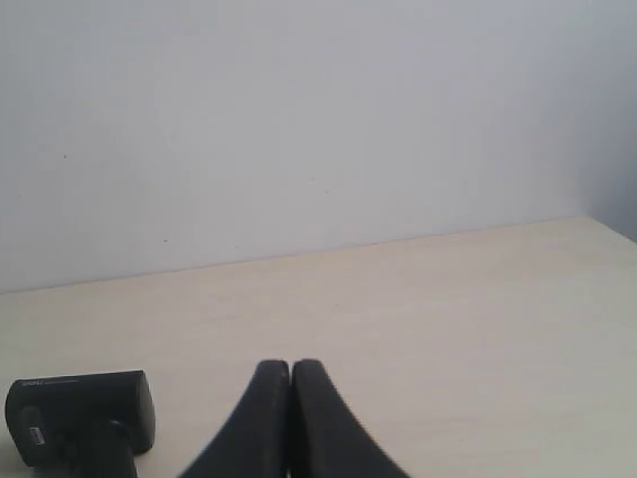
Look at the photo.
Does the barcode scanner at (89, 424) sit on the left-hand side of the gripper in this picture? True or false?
true
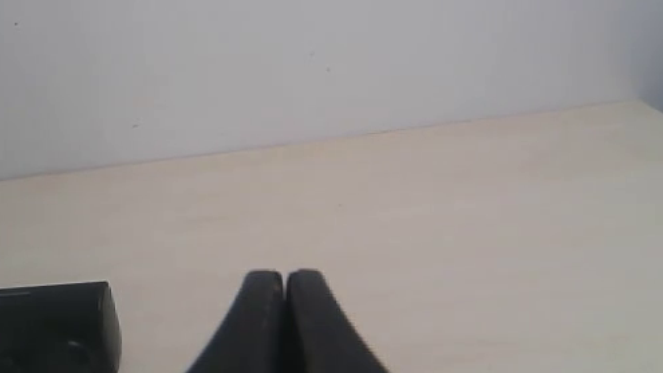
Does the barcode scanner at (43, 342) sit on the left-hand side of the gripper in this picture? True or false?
true
